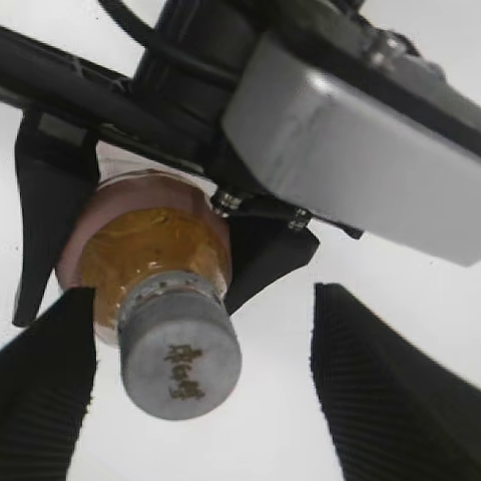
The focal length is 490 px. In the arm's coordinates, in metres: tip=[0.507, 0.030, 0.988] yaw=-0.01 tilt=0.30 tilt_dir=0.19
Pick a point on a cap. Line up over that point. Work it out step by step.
Cap: at (181, 362)
Where the gripper would land: (208, 324)
Error right in the image ≈ -0.008 m
Error up in the image ≈ -0.005 m
Image right, in the arm's axes = (cos(yaw), sin(yaw)) = (cos(-0.01), sin(-0.01)) = (1.000, -0.010)
Image up, in the arm's axes = (-sin(yaw), cos(yaw)) = (0.010, 1.000)
Move = error right × image right + error up × image up = -0.008 × (1.000, -0.010) + (-0.005) × (0.010, 1.000) = (-0.008, -0.005) m
New position = tip + move = (0.507, 0.030) + (-0.008, -0.005) = (0.499, 0.025) m
Length of the move = √((-0.008)² + (-0.005)²) = 0.009 m
Lined up before the move (within 0.02 m)? 0.009 < 0.02, so yes
